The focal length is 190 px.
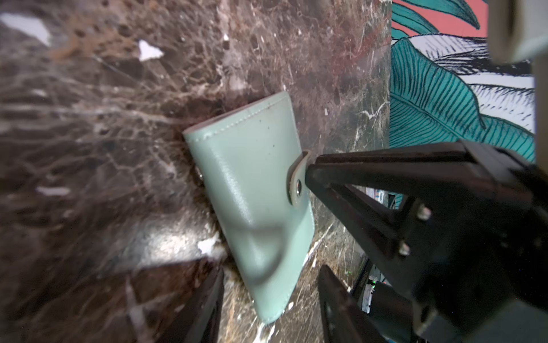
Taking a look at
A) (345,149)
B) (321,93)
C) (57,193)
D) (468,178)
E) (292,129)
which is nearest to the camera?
(57,193)

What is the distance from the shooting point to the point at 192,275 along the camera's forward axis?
0.09 m

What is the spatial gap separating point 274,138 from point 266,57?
1.98 inches

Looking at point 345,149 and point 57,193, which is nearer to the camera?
point 57,193

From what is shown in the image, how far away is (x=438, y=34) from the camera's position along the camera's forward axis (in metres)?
0.40

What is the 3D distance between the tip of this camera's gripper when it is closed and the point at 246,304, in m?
0.04

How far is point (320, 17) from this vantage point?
16.4 centimetres

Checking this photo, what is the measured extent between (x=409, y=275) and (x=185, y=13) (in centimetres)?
15.3

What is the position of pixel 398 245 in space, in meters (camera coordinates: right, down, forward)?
(0.069, 0.039, 0.101)

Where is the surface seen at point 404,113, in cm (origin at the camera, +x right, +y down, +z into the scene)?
(33.2, -11.9, 46.7)

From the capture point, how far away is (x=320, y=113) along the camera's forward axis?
173 millimetres

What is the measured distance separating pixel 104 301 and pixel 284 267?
79 mm

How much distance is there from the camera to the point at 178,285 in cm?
8.3

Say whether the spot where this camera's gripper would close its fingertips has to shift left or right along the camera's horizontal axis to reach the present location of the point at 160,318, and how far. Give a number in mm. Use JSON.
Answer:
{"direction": "left", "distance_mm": 43}

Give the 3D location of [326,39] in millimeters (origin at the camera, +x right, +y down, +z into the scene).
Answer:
(53, -108, 175)

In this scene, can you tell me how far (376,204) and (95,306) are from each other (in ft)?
0.48

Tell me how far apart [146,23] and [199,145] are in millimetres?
45

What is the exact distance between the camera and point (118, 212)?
66 millimetres

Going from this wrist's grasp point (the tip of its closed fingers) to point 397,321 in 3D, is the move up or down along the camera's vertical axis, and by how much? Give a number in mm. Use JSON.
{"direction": "down", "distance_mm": 142}

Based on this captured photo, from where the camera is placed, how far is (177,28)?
7.7 centimetres

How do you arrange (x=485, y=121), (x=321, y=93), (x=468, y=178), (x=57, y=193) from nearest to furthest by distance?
(x=57, y=193), (x=468, y=178), (x=321, y=93), (x=485, y=121)

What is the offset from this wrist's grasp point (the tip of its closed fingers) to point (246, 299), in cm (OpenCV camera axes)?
(-1.2, 2.4, 2.0)

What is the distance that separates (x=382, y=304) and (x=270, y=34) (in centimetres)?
33.7

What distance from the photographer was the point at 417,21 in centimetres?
41.5

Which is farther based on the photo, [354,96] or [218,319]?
[354,96]

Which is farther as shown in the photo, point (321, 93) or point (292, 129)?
point (321, 93)

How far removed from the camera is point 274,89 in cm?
12.4
